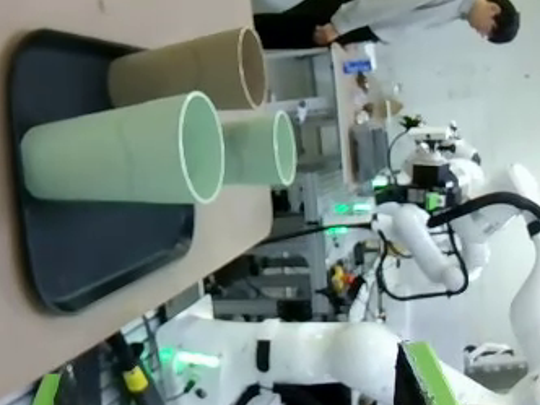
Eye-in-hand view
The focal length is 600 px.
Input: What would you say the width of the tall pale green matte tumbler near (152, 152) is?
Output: 7.2 centimeters
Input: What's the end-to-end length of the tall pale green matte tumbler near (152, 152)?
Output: 17.0 centimeters
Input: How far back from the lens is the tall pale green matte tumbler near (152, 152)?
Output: 43.1 centimeters
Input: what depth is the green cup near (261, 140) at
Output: 65.2 centimeters
